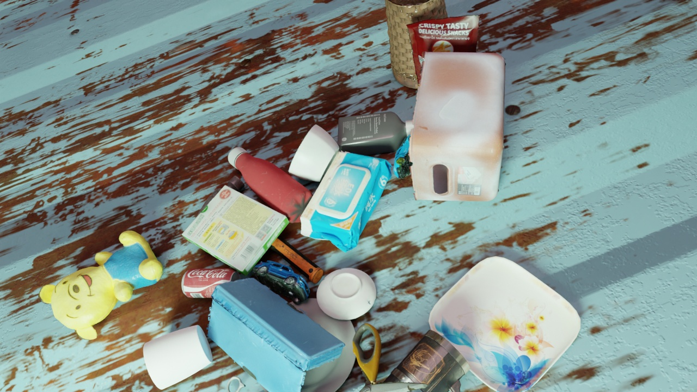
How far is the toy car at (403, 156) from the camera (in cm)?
100.5
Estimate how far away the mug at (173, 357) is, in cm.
84.9
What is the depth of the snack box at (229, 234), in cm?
95.6
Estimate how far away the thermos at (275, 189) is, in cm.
102.6
